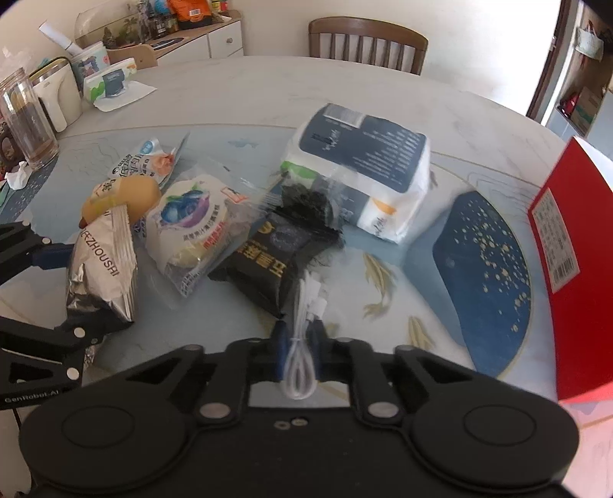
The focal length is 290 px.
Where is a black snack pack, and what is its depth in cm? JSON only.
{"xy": [267, 265], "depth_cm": 16.2}
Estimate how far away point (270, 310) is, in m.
0.165
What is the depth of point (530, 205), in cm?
24.4
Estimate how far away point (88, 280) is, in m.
0.134
